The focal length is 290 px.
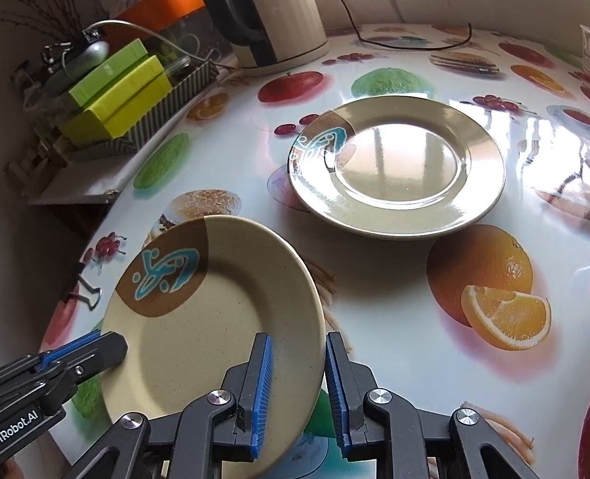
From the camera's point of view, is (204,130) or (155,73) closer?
(204,130)

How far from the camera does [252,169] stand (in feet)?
0.785

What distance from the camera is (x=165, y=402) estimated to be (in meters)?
0.128

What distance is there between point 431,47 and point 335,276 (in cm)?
37.7

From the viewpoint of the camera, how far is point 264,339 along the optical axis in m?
0.113

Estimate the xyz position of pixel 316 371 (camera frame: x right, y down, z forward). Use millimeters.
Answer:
(9, 51, 104)

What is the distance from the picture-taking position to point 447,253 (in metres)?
0.145

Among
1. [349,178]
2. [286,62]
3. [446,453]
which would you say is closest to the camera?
[446,453]

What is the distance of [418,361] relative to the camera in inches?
4.67

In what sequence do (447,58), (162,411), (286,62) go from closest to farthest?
(162,411) < (447,58) < (286,62)

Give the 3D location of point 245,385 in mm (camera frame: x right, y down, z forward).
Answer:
(-16, 47, 84)

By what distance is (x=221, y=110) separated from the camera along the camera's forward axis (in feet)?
1.104

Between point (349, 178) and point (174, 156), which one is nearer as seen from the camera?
point (349, 178)

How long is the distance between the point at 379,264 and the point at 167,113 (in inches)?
16.06

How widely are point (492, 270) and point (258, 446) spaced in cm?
14.2

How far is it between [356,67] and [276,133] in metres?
0.156

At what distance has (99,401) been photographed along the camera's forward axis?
0.510 ft

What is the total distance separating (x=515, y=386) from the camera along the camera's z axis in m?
0.094

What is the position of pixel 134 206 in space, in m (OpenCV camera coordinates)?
(-0.172, -0.039, 0.277)

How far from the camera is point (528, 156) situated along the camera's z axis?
163mm

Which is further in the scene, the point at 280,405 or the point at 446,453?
the point at 280,405

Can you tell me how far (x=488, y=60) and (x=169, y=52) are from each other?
1.756ft

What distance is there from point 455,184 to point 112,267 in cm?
29.0
